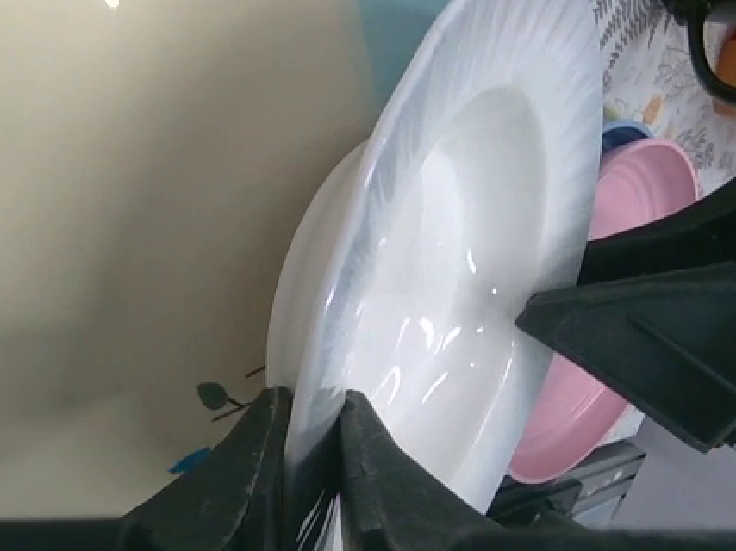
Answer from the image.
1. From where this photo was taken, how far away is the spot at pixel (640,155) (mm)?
Around 358 millimeters.
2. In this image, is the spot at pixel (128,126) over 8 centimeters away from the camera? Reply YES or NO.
YES.
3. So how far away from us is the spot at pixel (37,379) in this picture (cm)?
Around 13.5 centimeters.
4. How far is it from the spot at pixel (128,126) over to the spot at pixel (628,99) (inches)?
Around 14.5 inches.
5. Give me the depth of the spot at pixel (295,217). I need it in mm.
Around 176 millimeters.
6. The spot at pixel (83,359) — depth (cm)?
Around 14.3 centimeters.
